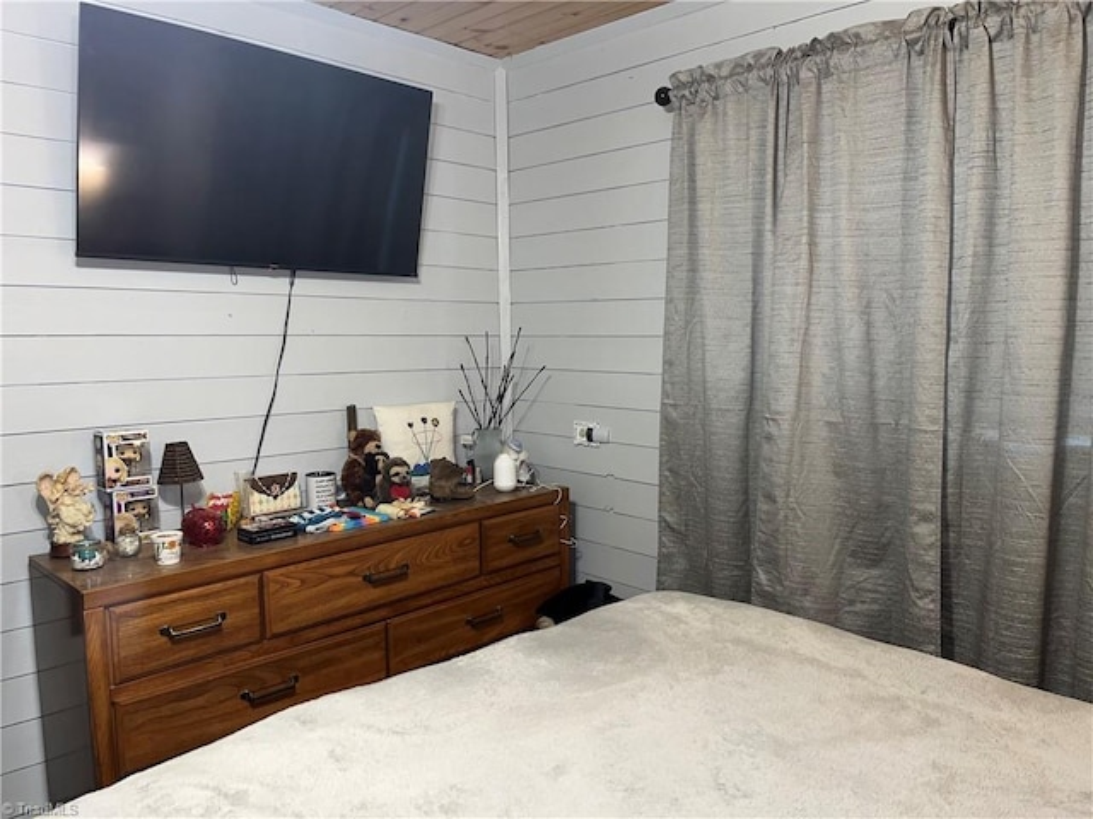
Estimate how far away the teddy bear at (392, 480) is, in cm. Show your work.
Opposite edges: (394, 457), (394, 502)
Real size ≈ 15.2 cm
Apparent size = 502 - 457 = 45 px
Focal length ≈ 850 px
Depth = focal length * real size / apparent size = 850 * 15.2 / 45 = 287.1 cm
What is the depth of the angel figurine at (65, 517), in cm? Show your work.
Opposite edges: (47, 472), (66, 557)
Real size ≈ 23.3 cm
Apparent size = sqrt((66 - 47)^2 + (557 - 472)^2) = 87 px
Depth = focal length * real size / apparent size = 850 * 23.3 / 87 = 227.6 cm
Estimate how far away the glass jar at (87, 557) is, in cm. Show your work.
Opposite edges: (70, 555), (106, 555)
Real size ≈ 9.2 cm
Apparent size = 106 - 70 = 36 px
Depth = focal length * real size / apparent size = 850 * 9.2 / 36 = 217.2 cm
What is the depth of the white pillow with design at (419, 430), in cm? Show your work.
Opposite edges: (376, 428), (455, 428)
Real size ≈ 29.2 cm
Apparent size = 455 - 376 = 79 px
Depth = focal length * real size / apparent size = 850 * 29.2 / 79 = 314.2 cm
